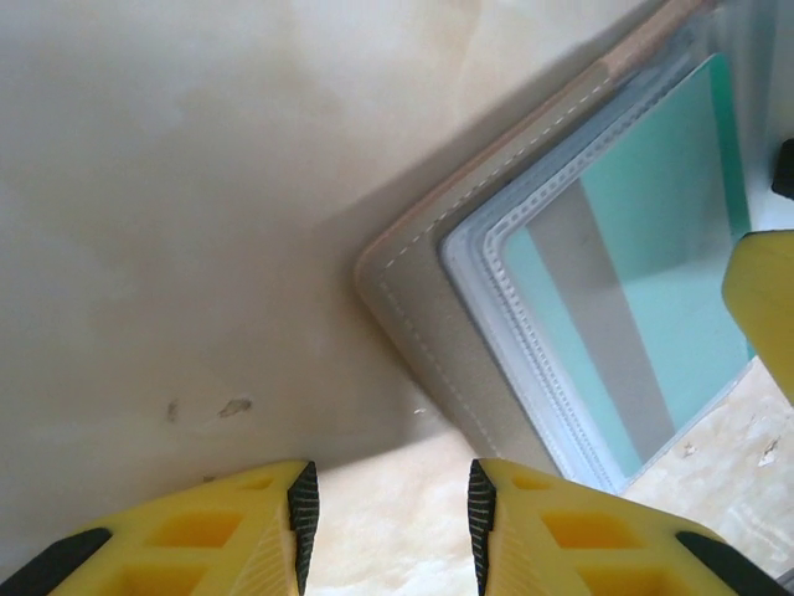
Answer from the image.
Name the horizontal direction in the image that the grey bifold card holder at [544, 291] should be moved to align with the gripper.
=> left
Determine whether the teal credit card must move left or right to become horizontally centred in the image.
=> left
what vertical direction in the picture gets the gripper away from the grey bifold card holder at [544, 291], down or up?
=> down
